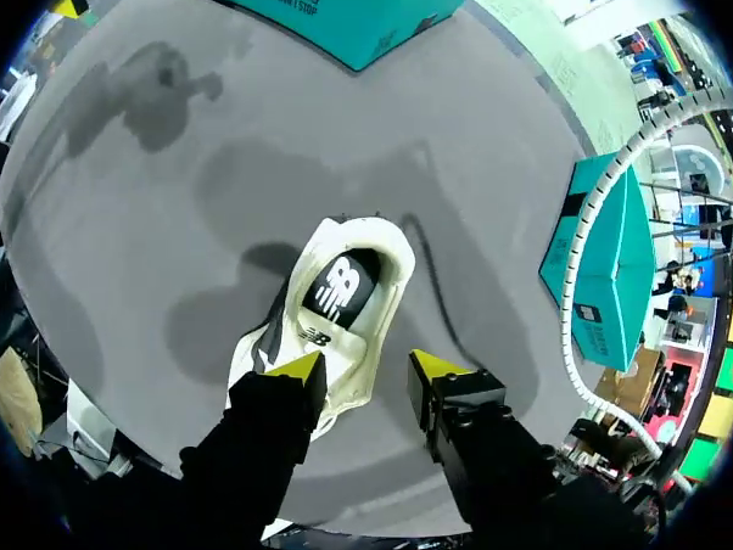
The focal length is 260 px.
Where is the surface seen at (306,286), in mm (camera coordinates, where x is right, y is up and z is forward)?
(-43, -8, 180)

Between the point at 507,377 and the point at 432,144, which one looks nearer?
the point at 432,144

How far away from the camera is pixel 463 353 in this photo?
328 millimetres

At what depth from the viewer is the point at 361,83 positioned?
0.254 meters

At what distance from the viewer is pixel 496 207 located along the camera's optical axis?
1.056 feet

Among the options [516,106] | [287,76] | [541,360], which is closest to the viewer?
[287,76]

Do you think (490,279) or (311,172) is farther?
(490,279)

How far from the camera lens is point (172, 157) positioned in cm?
20.5

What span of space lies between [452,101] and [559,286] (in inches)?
13.22

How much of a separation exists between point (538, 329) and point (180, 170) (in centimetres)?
57.0

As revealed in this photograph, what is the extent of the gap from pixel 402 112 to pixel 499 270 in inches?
9.87

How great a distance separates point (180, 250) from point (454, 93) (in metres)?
0.408

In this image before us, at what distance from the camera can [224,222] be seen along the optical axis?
0.762 feet

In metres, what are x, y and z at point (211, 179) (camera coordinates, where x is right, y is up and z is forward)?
(-0.164, 0.098, 0.223)

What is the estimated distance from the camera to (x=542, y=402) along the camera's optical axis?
41.4cm

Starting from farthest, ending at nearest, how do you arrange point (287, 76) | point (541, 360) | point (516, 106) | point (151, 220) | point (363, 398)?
point (541, 360) > point (516, 106) > point (287, 76) > point (151, 220) > point (363, 398)

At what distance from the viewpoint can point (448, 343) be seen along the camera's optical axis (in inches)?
12.54

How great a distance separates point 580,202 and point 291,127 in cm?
47.9

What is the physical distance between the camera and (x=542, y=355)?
38.8 cm

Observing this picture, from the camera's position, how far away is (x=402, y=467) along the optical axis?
32.5cm

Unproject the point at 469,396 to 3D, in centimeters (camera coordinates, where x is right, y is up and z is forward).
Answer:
(3.2, -3.8, 6.9)

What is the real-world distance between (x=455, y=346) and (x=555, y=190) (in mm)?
339
